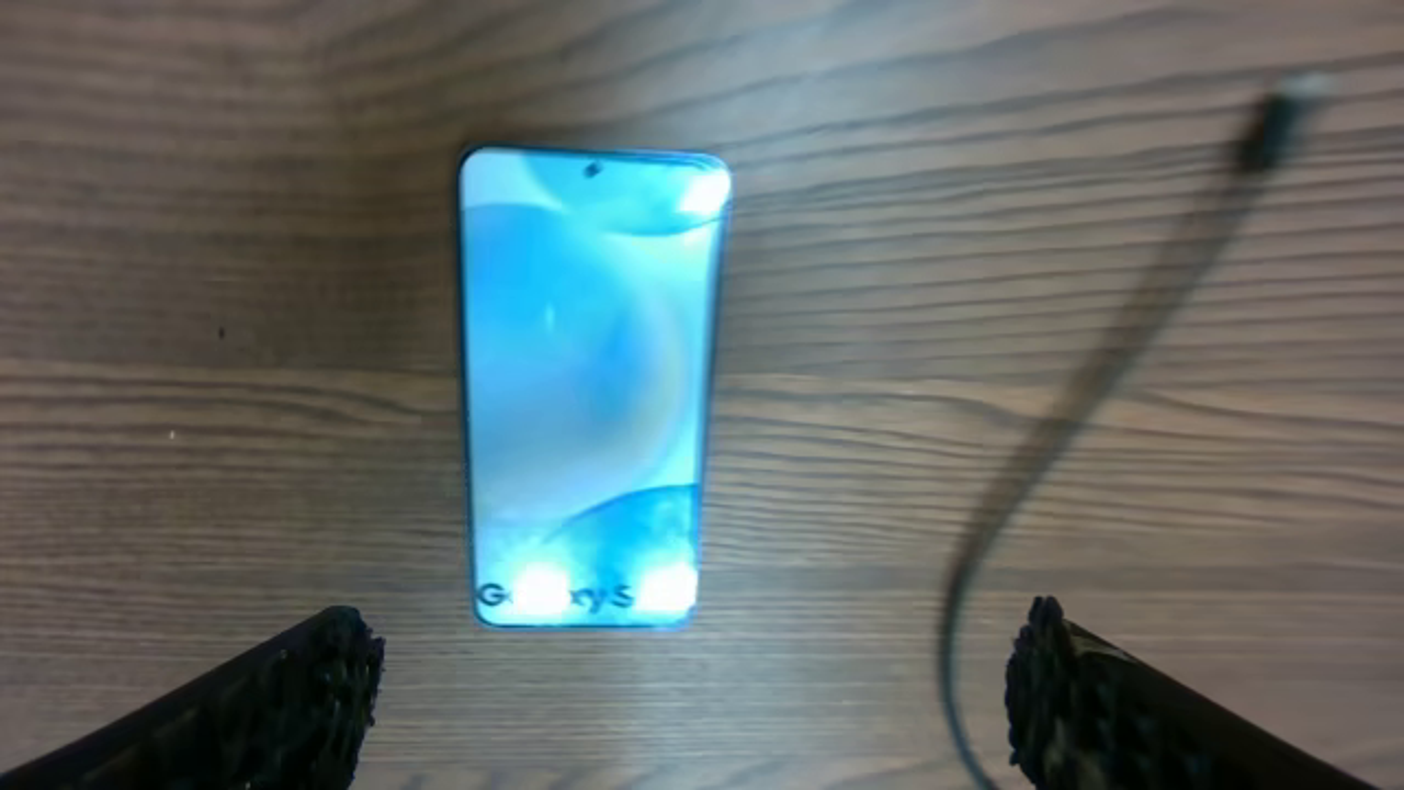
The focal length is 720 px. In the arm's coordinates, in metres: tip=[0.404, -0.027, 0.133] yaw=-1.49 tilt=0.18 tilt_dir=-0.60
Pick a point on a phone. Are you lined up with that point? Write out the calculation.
Phone: at (593, 233)
Going straight down, the gripper lands at: (653, 374)
Offset right in the image ≈ -0.017 m
Offset up in the image ≈ 0.042 m
Image right, in the arm's axes = (cos(yaw), sin(yaw)) = (cos(-1.49), sin(-1.49)) = (0.081, -0.997)
Image up, in the arm's axes = (-sin(yaw), cos(yaw)) = (0.997, 0.081)
Move = offset right × image right + offset up × image up = -0.017 × (0.081, -0.997) + 0.042 × (0.997, 0.081) = (0.040, 0.020) m
Target = tip + move = (0.404, -0.027) + (0.040, 0.020) = (0.444, -0.007) m
Distance to move = √(0.040² + 0.020²) = 0.045 m
Lined up (within 0.02 m)? 0.045 ≥ 0.02, so no
